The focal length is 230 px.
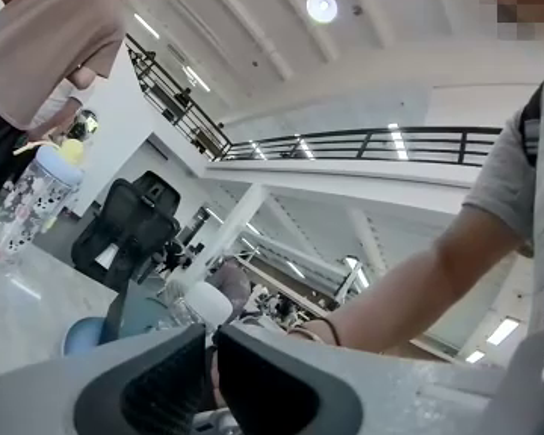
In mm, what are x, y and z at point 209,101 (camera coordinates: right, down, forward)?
(-1809, -3615, 6363)

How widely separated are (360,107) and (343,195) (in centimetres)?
266.7

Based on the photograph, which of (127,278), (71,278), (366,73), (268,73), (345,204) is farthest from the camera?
(268,73)

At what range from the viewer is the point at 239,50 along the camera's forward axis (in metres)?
5.325

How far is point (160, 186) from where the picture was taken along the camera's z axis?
1.294m

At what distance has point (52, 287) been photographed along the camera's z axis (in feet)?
0.940

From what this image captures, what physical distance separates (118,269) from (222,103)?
669.6 centimetres

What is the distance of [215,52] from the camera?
5.683 m

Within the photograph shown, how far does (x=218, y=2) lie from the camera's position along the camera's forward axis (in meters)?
4.203

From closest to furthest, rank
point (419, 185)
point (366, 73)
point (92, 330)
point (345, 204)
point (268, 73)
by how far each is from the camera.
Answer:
point (92, 330), point (419, 185), point (345, 204), point (366, 73), point (268, 73)

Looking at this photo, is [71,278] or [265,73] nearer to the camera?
[71,278]

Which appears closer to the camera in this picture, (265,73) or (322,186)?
(322,186)

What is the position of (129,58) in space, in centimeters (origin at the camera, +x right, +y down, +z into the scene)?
(-217.3, -265.5, 272.1)

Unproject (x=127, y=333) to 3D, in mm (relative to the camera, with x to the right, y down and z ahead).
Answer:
(-177, 153, 234)

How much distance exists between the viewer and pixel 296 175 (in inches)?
136.23

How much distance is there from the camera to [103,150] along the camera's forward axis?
113.77 inches

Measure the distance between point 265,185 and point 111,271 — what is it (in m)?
2.932

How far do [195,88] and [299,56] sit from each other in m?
3.185

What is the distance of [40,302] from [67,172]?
0.226 metres

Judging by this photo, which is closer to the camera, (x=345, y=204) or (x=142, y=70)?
(x=345, y=204)

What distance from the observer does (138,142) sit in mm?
3313

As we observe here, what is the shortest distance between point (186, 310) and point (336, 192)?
8.895ft

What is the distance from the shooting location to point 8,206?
0.189 metres
